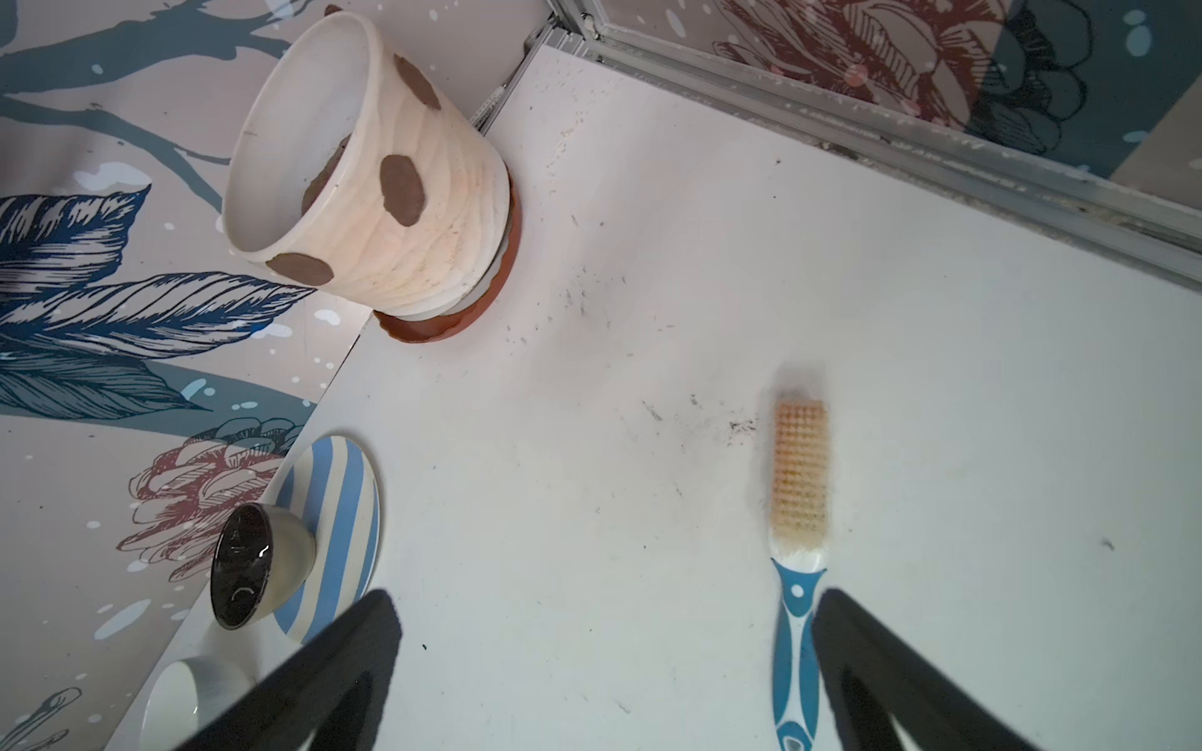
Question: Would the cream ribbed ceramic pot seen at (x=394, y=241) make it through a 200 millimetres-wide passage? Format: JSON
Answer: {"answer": true}

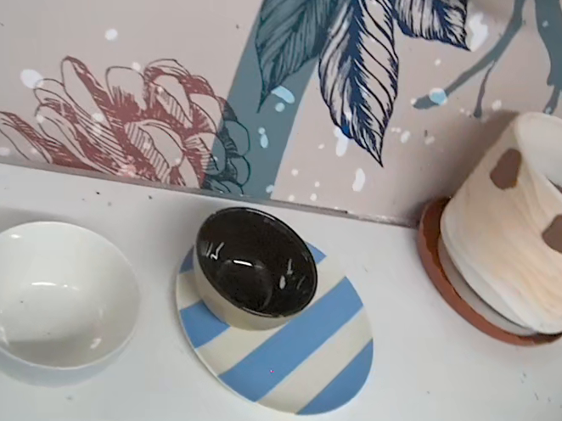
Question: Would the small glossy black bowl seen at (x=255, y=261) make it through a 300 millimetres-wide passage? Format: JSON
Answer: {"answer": true}

